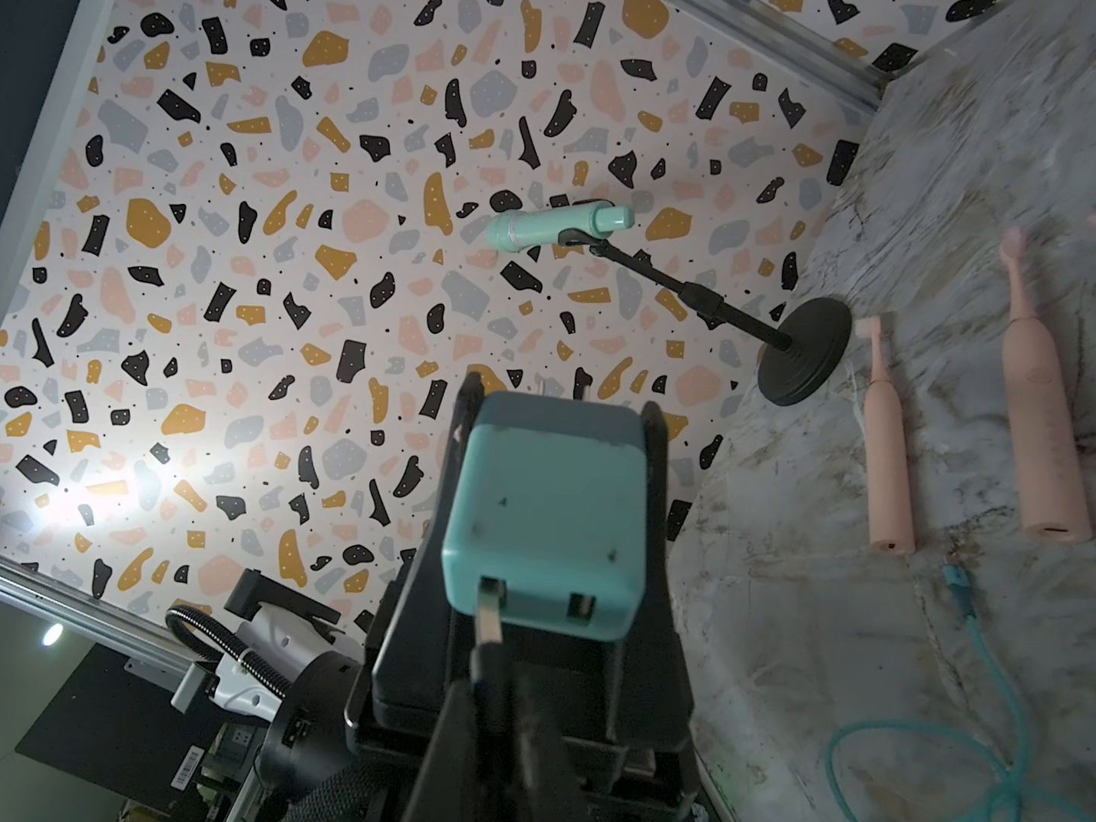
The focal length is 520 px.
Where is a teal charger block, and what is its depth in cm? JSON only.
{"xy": [545, 526], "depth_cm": 10.4}
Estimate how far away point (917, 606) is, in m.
0.329
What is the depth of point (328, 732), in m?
0.210
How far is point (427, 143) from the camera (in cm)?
68.0
